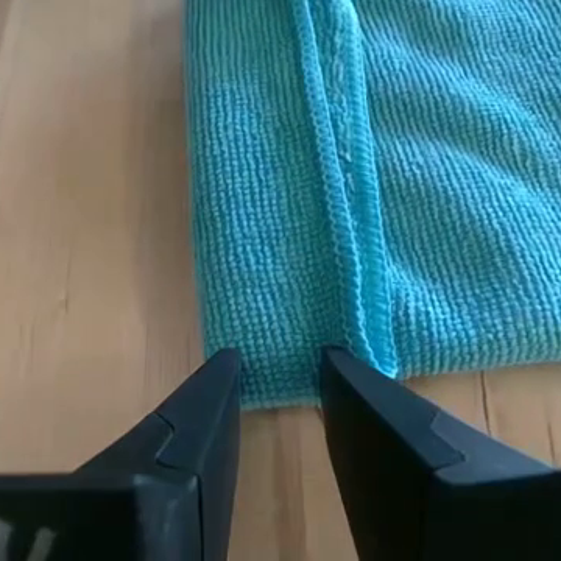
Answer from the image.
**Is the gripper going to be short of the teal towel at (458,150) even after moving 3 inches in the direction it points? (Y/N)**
N

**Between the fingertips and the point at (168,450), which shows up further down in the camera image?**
The point at (168,450) is further down in the camera image.

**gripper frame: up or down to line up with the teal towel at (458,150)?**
Move up.

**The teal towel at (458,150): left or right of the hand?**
Going by the photo, right.

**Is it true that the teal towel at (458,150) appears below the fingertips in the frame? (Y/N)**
N.

